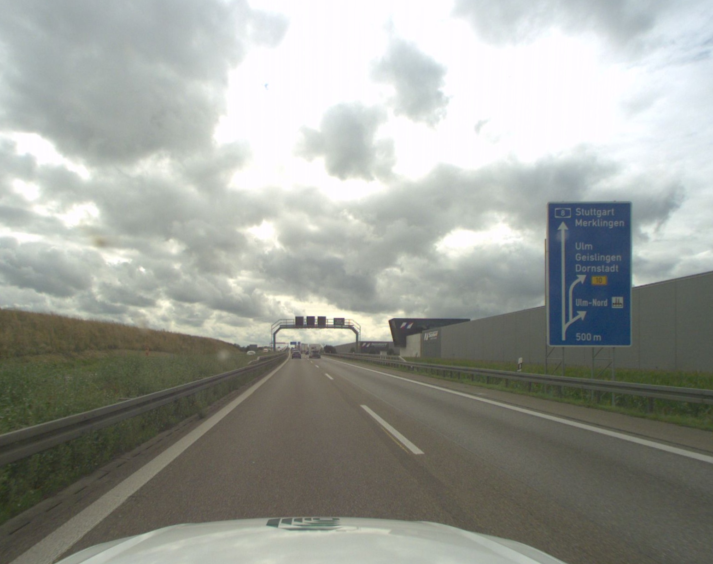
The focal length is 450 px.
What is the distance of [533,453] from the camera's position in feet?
22.0

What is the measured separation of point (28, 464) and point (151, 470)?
1564 mm

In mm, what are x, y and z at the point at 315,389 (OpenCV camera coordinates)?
(-1761, 4368, 18014)

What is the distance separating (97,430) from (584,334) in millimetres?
18643

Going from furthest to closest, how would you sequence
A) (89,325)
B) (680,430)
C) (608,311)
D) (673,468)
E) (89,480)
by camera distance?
(89,325), (608,311), (680,430), (673,468), (89,480)

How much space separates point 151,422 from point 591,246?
59.8 feet

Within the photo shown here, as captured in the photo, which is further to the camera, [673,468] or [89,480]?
[673,468]

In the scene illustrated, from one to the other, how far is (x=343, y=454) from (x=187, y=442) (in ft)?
9.27

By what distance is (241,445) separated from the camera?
690 cm

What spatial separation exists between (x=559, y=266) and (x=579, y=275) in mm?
873

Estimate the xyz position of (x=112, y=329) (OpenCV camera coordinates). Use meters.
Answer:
(-36.31, 6.63, 61.80)

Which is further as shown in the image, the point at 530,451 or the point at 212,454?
the point at 530,451

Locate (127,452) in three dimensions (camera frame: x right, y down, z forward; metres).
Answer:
(-3.58, 2.59, 6.27)

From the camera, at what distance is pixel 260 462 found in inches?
231

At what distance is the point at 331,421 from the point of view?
9.64 meters

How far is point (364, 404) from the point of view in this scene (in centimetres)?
1269

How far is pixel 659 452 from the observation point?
701 cm

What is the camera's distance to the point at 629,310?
19.6 meters

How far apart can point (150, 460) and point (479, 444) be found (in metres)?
5.15

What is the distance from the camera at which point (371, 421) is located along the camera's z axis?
9.59 meters

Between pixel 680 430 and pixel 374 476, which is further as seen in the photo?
pixel 680 430

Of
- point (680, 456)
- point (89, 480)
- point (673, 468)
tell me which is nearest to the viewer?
point (89, 480)

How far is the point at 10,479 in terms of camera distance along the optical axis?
11.7 ft
